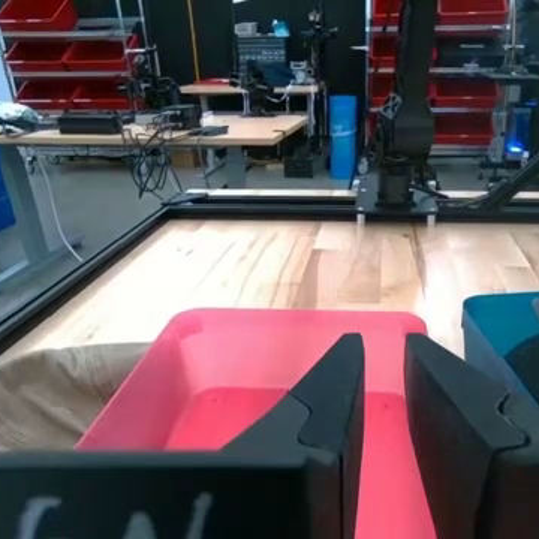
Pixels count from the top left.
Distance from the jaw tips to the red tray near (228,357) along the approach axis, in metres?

0.233

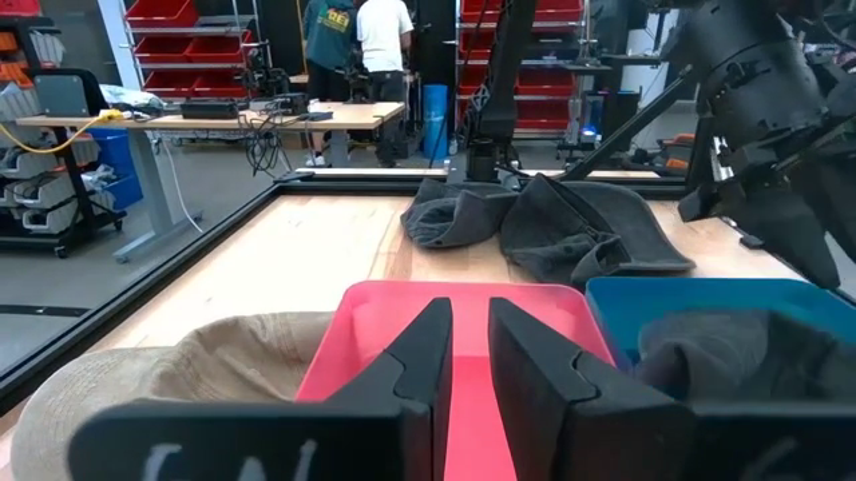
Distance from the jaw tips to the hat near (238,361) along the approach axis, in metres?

0.172

